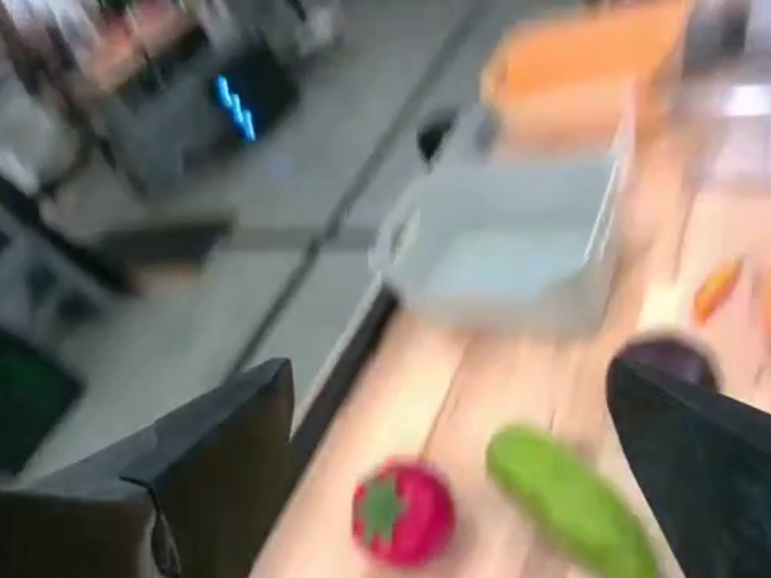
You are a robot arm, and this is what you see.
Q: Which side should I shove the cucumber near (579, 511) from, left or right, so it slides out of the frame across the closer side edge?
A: Left
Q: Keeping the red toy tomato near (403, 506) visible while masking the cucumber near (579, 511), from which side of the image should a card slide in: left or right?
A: Right
